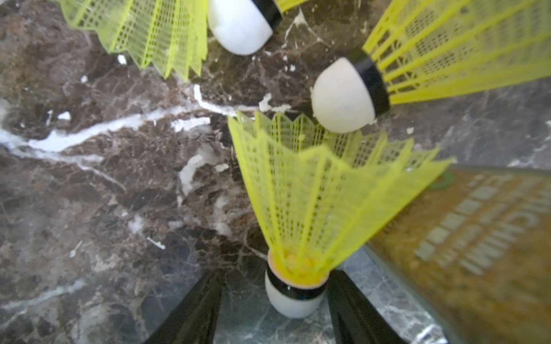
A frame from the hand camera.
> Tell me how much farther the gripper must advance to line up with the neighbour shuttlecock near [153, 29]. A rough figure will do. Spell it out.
Two inches.
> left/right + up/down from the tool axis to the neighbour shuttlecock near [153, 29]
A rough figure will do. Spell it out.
Left: two inches and up: four inches.
